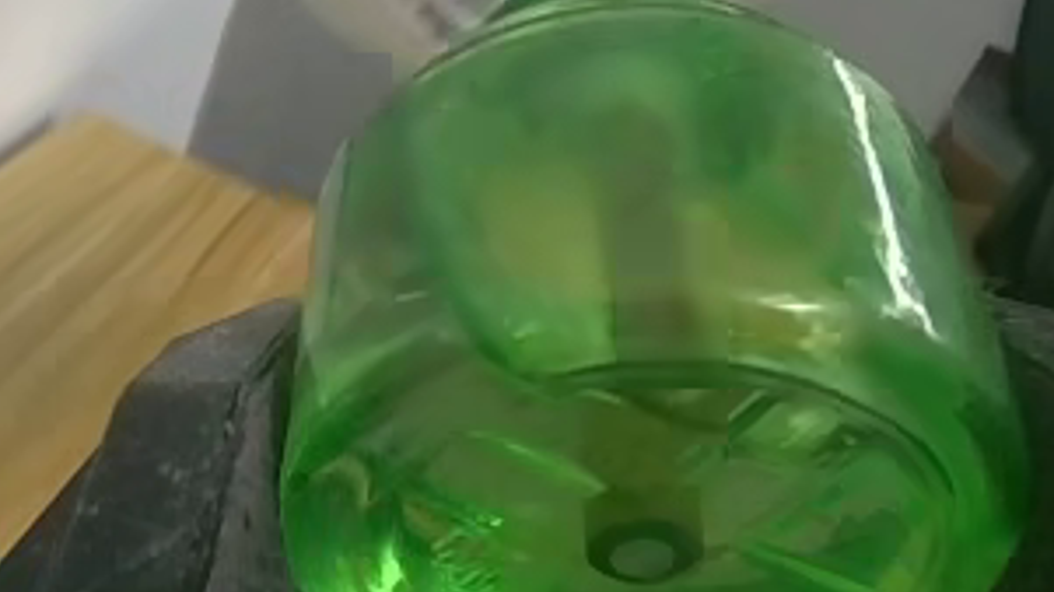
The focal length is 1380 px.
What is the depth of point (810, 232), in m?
0.08
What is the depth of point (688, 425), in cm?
7.5
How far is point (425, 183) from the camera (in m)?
0.08
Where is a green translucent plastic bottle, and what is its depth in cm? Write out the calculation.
Position in the image: (656, 429)
Edges: (311, 290), (1006, 383)
Size in the image = sqrt((1006 - 311)^2 + (383 - 290)^2) = 701 px
Real size ≈ 4.1 cm
Distance = focal length * real size / size in the image = 1380 * 4.1 / 701 = 8.1 cm
